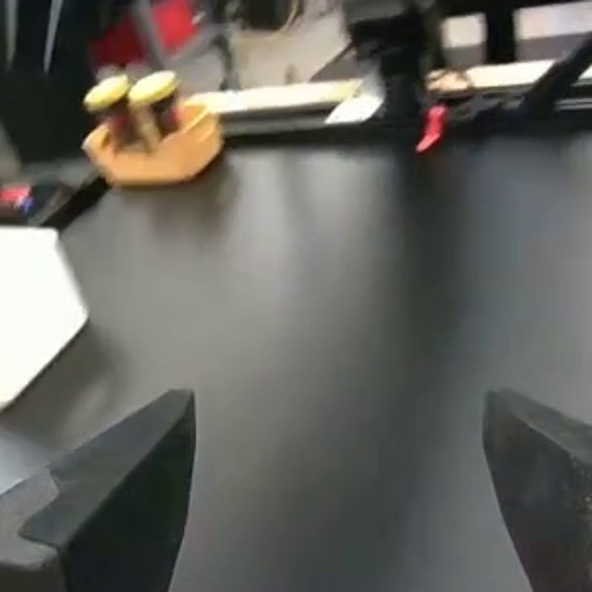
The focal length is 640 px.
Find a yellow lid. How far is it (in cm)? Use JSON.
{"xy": [110, 91], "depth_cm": 73.1}
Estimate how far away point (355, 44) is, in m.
0.628
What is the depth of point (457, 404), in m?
0.374
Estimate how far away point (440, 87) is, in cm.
68.7
